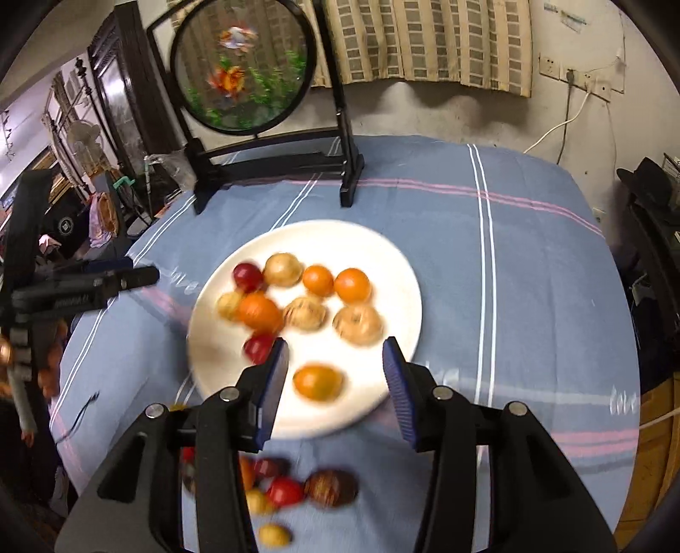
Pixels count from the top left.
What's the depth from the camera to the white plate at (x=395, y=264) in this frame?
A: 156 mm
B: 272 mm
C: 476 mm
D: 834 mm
B
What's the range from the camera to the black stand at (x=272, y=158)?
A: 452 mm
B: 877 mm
A
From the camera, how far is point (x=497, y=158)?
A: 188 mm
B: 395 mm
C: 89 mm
B
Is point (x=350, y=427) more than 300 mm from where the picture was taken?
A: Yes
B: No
B
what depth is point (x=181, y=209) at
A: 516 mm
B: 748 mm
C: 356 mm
A
